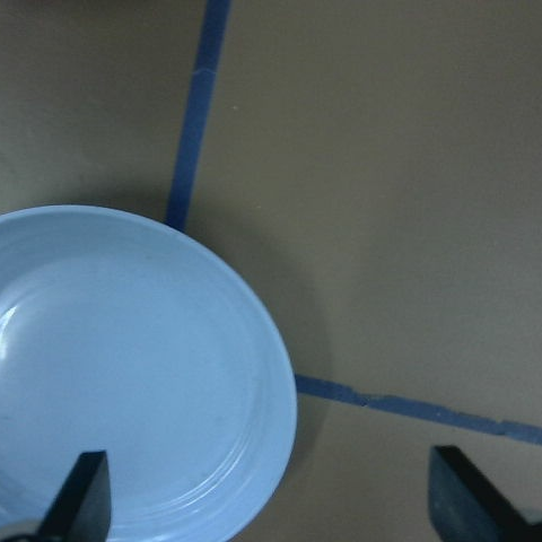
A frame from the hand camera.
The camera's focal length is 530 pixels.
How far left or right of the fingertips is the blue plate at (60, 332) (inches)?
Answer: Left: 3.7 inches.
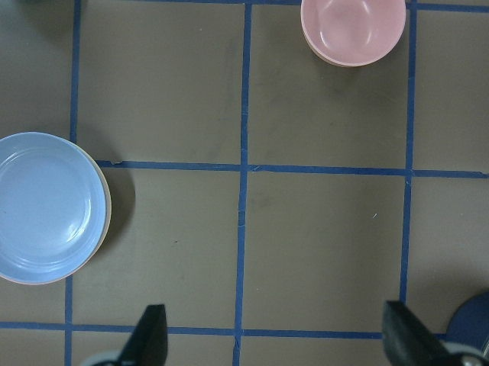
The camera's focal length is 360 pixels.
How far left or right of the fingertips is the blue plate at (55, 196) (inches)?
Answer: Left: 11.2 inches.
